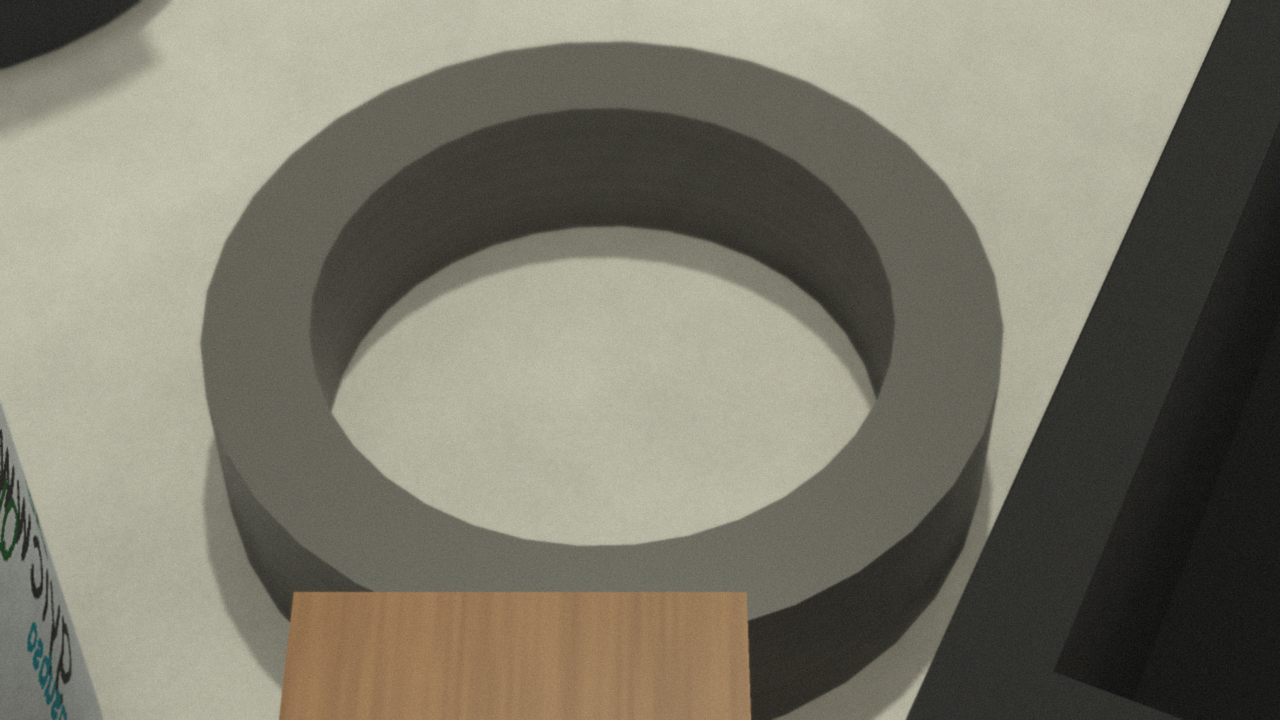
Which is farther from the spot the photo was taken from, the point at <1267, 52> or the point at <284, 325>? Checking the point at <1267, 52> against the point at <284, 325>, the farther from the camera turns out to be the point at <284, 325>.
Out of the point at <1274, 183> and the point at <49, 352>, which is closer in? In the depth comparison of the point at <1274, 183> and the point at <49, 352>, the closer one is the point at <1274, 183>.
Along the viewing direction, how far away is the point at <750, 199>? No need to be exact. Seen from the camera, the point at <750, 199> lies at a depth of 13 in.
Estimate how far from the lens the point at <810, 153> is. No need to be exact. Judging by eye, the point at <810, 153> is 13 in from the camera.
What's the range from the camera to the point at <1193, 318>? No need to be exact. From the lens, the point at <1193, 318> is about 7 in away.
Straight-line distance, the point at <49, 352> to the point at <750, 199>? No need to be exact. Going straight from the point at <49, 352> to the point at <750, 199> covers 4 in.
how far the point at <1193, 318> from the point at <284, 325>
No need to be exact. The point at <1193, 318> and the point at <284, 325> are 6 in apart.
